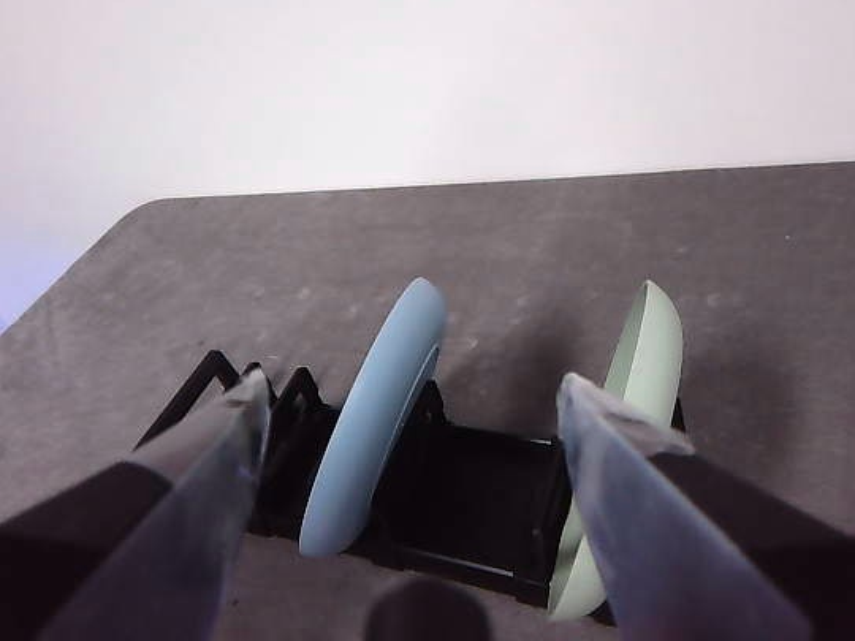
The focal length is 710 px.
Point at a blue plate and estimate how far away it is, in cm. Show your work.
Pixel: (374, 428)
Endpoints: (313, 555), (433, 287)
Span in pixels = √((433 − 313)² + (555 − 287)²) = 294 px
Actual span ≈ 18.0 cm
Distance = focal length × actual span ÷ span in pixels = 710 × 18.0 ÷ 294 = 43.5 cm
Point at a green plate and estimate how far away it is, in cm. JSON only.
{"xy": [656, 358], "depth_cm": 34.7}
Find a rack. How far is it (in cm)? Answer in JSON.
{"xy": [452, 489], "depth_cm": 53.6}
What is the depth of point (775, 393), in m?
0.521
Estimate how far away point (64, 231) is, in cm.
122.3
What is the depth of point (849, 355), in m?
0.526
